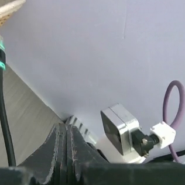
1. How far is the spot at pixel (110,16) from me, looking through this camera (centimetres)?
56.9 centimetres
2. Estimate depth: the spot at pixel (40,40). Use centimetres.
63.8 centimetres
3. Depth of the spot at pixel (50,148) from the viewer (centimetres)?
9.4 centimetres
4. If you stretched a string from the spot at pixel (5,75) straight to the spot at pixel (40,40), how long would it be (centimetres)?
14.2 centimetres
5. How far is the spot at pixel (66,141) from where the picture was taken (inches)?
4.1 inches
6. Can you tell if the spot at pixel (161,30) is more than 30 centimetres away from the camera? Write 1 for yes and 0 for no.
1
